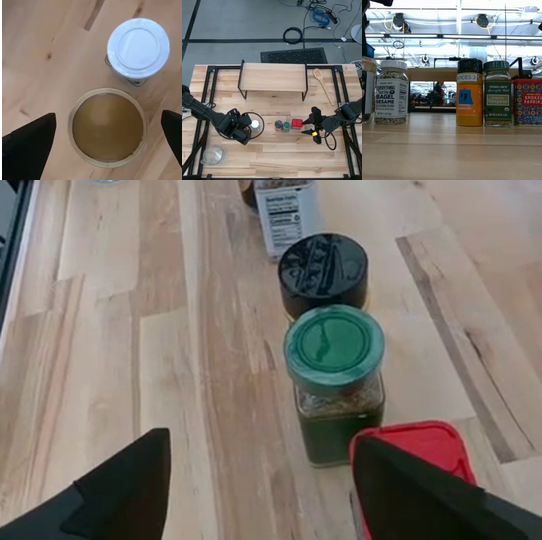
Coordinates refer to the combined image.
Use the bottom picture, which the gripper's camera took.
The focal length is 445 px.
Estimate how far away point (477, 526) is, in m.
0.06
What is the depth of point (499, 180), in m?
0.37
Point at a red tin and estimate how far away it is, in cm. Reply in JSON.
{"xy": [433, 444], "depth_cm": 19.2}
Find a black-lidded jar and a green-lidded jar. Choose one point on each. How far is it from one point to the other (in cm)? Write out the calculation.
Black-lidded jar: pixel (321, 269), depth ≈ 21.9 cm
Green-lidded jar: pixel (334, 373), depth ≈ 19.3 cm
Difference across the image ≈ 5.2 cm
Depth difference = 21.9 - 19.3 = 2.6 cm
Distance = sqrt(difference across the image^2 + depth difference^2) = sqrt(5.2^2 + 2.6^2) = 5.8 cm
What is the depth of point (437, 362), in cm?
29.9
